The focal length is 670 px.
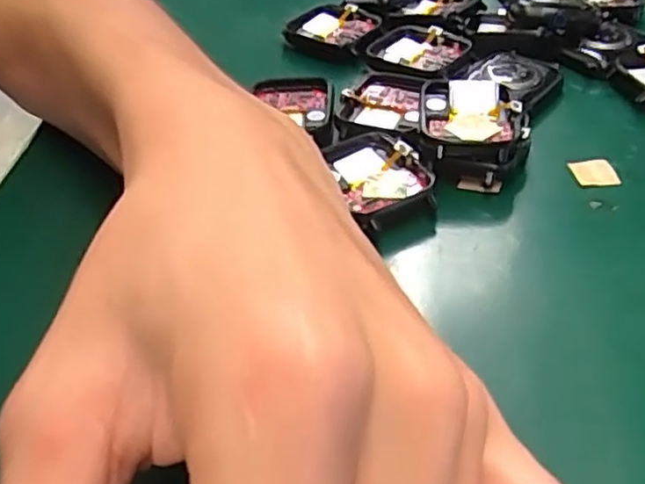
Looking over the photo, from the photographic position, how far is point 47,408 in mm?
119

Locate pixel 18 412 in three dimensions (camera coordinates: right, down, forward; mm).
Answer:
(-52, 29, 120)

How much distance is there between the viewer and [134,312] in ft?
0.40

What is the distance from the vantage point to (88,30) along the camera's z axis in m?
0.22

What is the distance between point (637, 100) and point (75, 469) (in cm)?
24.9

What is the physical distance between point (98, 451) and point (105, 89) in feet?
0.39

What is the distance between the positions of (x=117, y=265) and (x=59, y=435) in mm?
32

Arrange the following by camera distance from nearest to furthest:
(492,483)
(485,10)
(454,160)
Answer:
(492,483), (454,160), (485,10)

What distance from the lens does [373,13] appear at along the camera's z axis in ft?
1.11

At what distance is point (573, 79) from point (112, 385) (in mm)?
256

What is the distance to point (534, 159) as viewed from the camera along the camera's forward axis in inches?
9.93

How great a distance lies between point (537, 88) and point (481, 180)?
0.07 m

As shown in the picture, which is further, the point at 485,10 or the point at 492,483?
the point at 485,10

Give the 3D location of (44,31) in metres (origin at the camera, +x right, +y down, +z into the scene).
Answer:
(-0.097, -0.075, 0.245)

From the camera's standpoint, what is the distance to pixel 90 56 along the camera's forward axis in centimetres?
21.3

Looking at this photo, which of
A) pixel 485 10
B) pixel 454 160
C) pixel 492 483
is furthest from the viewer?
pixel 485 10

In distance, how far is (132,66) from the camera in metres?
0.20

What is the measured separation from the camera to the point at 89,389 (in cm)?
12.0

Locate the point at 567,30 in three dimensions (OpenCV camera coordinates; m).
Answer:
(0.113, -0.098, 0.300)

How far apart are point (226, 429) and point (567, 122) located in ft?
0.76

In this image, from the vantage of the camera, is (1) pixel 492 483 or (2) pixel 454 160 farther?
(2) pixel 454 160

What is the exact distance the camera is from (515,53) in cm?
29.8
